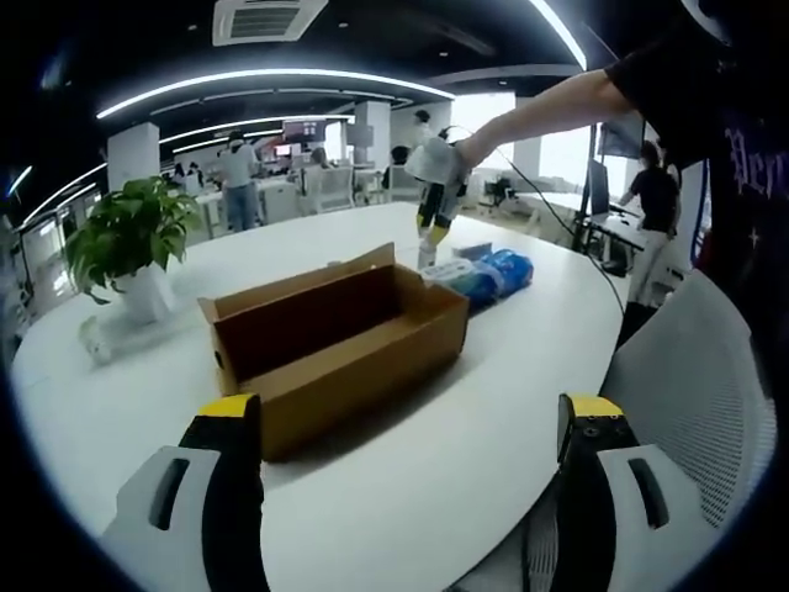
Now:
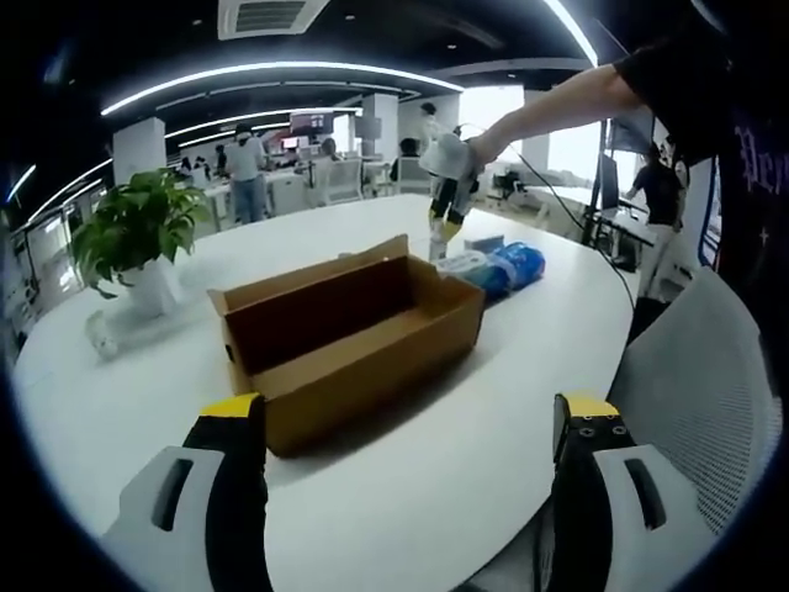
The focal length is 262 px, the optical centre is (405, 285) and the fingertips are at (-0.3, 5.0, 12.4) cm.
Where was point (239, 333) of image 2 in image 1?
[228, 341]
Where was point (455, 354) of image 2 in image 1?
[441, 361]
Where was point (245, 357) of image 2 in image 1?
[234, 363]
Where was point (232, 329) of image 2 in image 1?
[221, 337]
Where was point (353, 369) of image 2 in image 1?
[337, 376]
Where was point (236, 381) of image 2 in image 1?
[225, 387]
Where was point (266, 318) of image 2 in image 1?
[255, 326]
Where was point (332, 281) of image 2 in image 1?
[319, 289]
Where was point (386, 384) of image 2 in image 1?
[371, 390]
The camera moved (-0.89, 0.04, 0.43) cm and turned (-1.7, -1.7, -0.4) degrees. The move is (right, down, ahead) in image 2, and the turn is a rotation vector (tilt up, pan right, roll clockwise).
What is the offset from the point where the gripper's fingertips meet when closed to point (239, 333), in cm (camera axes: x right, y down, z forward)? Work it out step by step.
In image 1: (228, 341)
Lens distortion: too large to triangulate
Depth ≈ 27.6 cm
Right of the camera ≈ -20.7 cm
Down from the camera ≈ 6.1 cm
Offset = (right, down, depth) − fingertips = (-20.7, 6.1, 27.6) − (-0.3, 5.0, 12.4) = (-20.4, 1.1, 15.2) cm
Between the fingers? no
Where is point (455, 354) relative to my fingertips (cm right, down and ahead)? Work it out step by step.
In image 1: (441, 361)
Lens distortion: small
Corrected for the turn = (441, 361) rotated by (1.7, 1.7, 0.4) degrees = (448, 353)
Disparity in x = 448 − 455 = -7 px, too small to triangulate
Depth ≈ 31.8 cm
Right of the camera ≈ 6.4 cm
Down from the camera ≈ 8.8 cm
Offset = (right, down, depth) − fingertips = (6.4, 8.8, 31.8) − (-0.3, 5.0, 12.4) = (6.7, 3.8, 19.4) cm
Between the fingers? no
